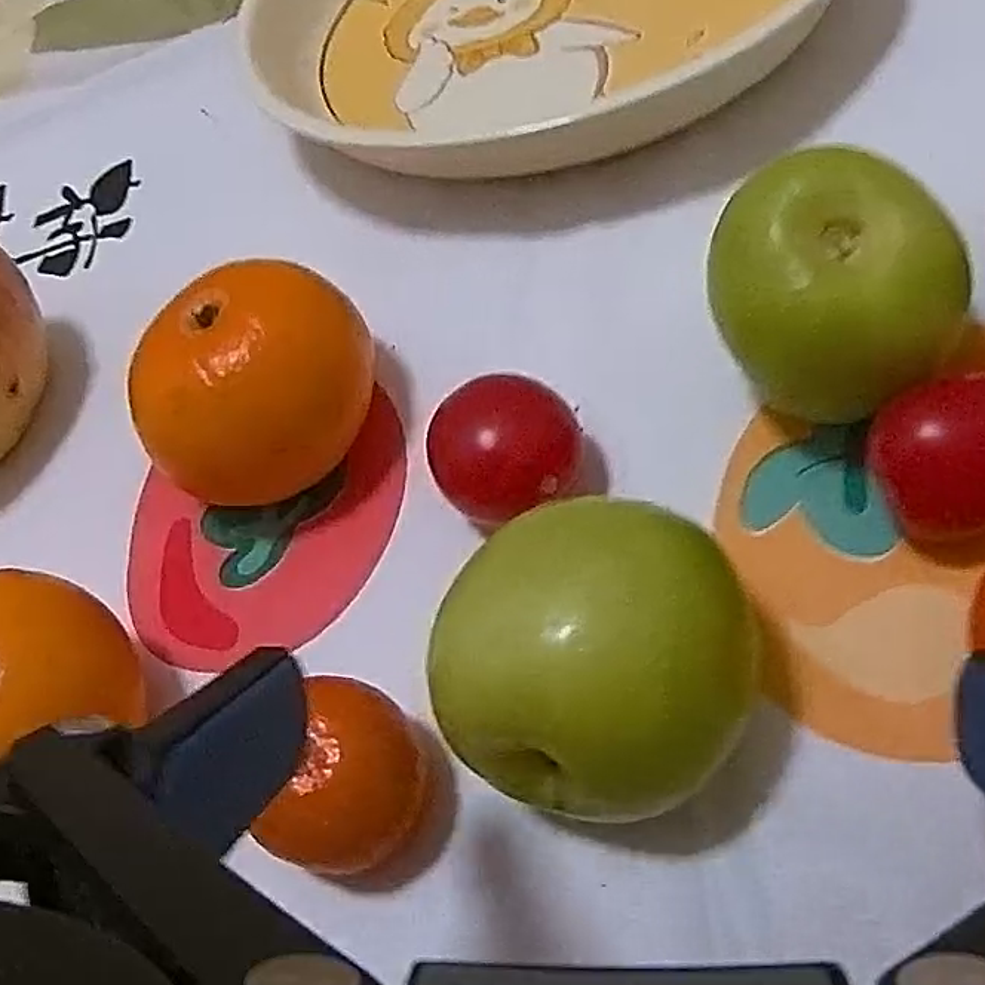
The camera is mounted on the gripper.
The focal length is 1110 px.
[request] Cropping in from just one edge, from which edge, bottom or top, would the orange at pixel <255, 368> survive longer than the green apple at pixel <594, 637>?
[reply] Bottom.
[request] In pixel coordinates, is x of the green apple minus x of the orange at pixel <255, 368> positive or negative?
[reply] Positive.
[request] From the viewpoint of someone facing the lens, which side is the orange at pixel <255, 368> on when compared to the green apple, right or left?
[reply] Right.
